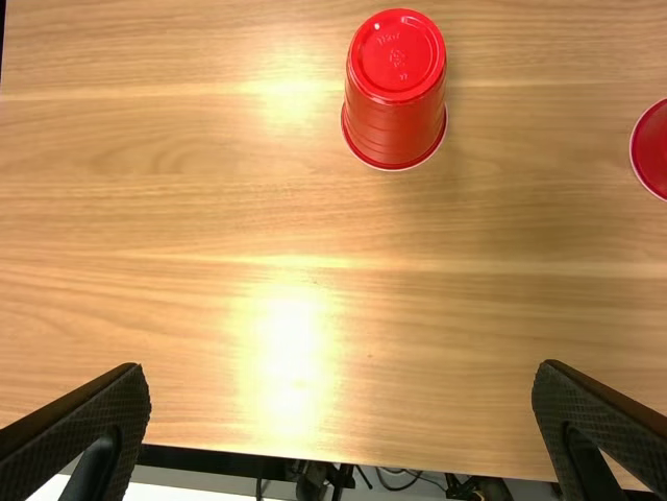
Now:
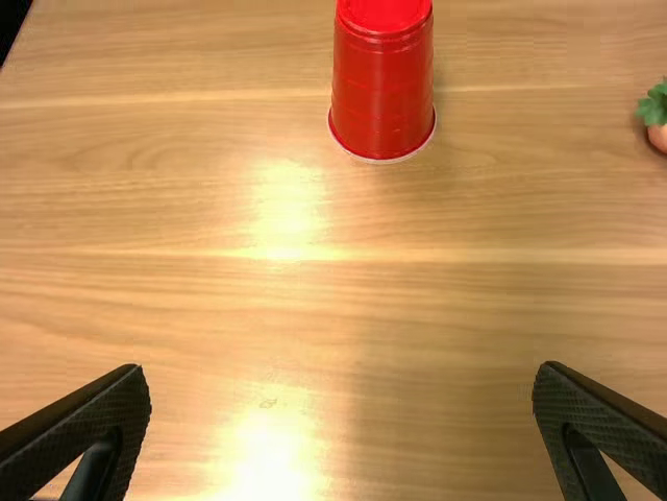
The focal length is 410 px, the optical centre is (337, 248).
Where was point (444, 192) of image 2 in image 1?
[449, 203]
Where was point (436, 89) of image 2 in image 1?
[448, 84]
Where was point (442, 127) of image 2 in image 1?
[452, 131]
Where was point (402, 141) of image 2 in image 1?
[411, 154]
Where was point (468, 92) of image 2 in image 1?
[482, 88]
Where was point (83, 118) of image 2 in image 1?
[99, 114]
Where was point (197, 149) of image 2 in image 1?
[215, 152]
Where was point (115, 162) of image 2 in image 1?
[139, 165]
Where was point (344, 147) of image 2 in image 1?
[356, 155]
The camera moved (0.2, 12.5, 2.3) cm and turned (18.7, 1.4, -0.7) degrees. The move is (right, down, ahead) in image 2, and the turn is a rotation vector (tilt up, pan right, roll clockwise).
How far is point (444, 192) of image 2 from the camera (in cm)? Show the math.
Match in image 1: (449, 203)
Lens distortion: small
Corrected for the turn = (449, 203) rotated by (-18.7, -1.4, 0.7) degrees = (440, 340)
Shift in y = 340 - 192 = 148 px
Pixels from centre = 340 - 248 = 92 px
Depth = (focal length · move down - pixels from centre · move ahead) / shift = (410 · 12.5 - 92 · 2.3) / 148 = (5125 - 211.6) / 148 = 4913.4 / 148 = 33.2 cm
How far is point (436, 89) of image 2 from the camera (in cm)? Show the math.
Match in image 1: (448, 84)
Lens distortion: small
Corrected for the turn = (448, 84) rotated by (-18.7, -1.4, 0.7) degrees = (431, 227)
Shift in y = 227 - 89 = 138 px
Pixels from centre = 227 - 248 = -21 px
Depth = (focal length · move down - pixels from centre · move ahead) / shift = (410 · 12.5 - (-21) · 2.3) / 138 = (5125 - (-48.3)) / 138 = 5173.3 / 138 = 37.5 cm
